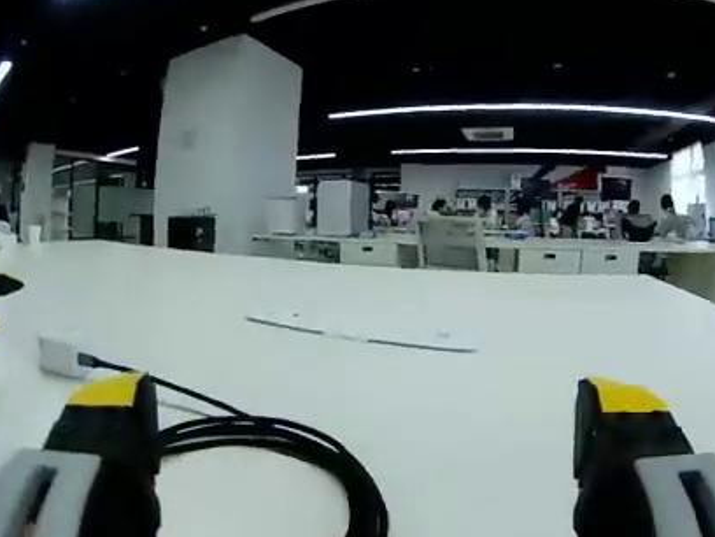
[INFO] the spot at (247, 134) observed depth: 121.9 in
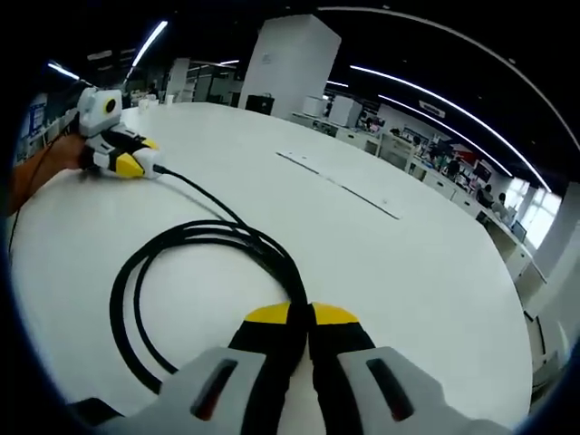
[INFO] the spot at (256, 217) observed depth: 8.2 in
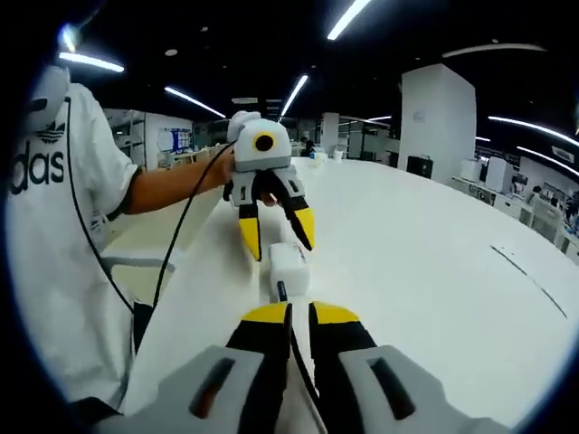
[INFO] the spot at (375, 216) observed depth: 15.4 in
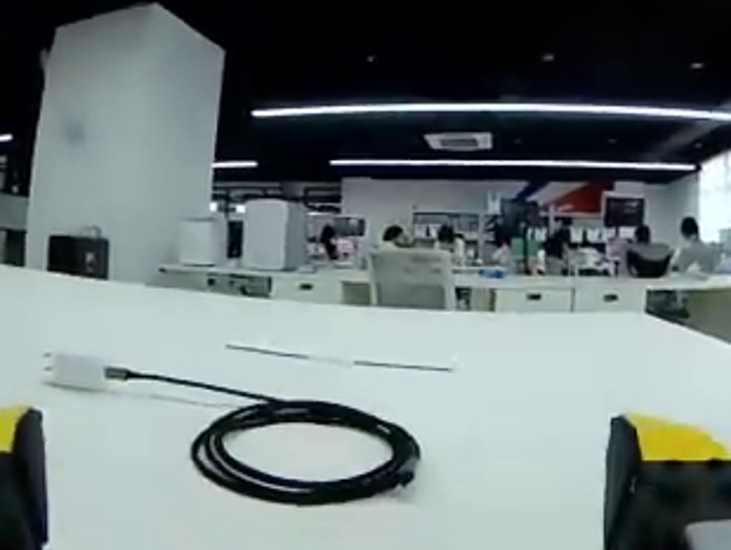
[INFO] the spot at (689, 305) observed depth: 111.7 in
